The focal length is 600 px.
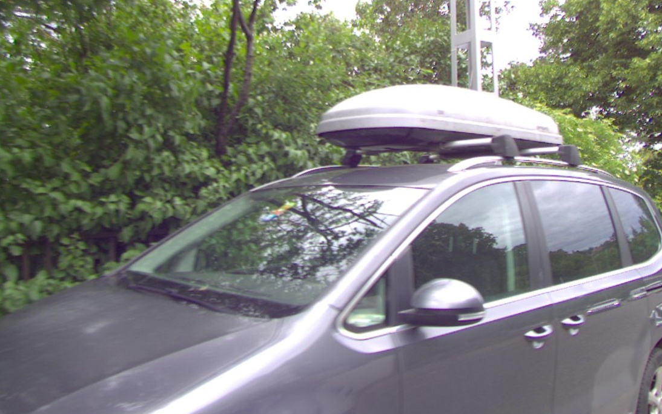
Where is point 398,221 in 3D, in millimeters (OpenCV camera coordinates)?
(263, 56, 2371)

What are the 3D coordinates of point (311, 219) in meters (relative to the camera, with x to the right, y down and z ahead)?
(-0.14, 0.08, 3.98)

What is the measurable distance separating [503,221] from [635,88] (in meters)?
15.2

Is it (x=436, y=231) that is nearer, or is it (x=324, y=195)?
(x=436, y=231)

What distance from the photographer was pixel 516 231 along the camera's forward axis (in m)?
2.85

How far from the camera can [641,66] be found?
1376 centimetres

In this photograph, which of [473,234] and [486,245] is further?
[486,245]

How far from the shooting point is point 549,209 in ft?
10.5

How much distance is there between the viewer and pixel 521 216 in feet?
9.62

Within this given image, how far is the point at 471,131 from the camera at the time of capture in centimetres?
346

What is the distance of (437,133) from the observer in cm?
327

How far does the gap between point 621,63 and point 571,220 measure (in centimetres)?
1390

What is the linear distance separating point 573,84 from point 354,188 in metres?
15.1

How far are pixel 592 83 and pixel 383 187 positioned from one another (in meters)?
13.7

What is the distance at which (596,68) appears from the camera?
1613 cm

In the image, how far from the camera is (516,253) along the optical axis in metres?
2.86

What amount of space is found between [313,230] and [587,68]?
43.5 feet

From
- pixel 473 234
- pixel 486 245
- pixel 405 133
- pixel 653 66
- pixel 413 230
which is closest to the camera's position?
pixel 413 230

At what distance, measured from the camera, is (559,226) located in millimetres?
3007

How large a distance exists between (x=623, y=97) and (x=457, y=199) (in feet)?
43.8

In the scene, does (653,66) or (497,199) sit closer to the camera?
(497,199)

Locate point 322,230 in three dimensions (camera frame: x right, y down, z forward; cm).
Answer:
(-6, 14, 386)

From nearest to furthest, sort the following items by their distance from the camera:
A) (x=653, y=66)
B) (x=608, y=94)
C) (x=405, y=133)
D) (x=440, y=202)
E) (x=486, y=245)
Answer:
(x=440, y=202) → (x=486, y=245) → (x=405, y=133) → (x=653, y=66) → (x=608, y=94)
